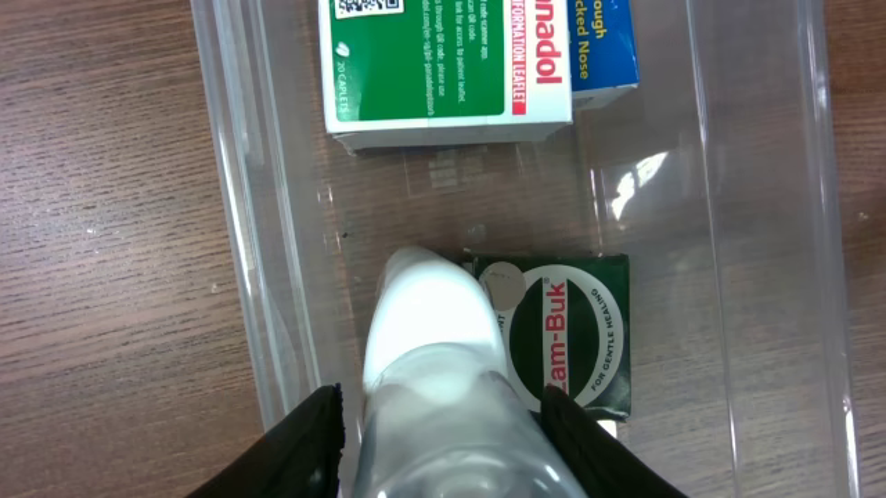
In the wrist camera image, does the gripper need to move up or down to point straight at the box at (447,68)?
Answer: Up
Estimate the distance from the camera to the box at (447,68). Roughly is fine. Write numbers in words.
Answer: Nine centimetres
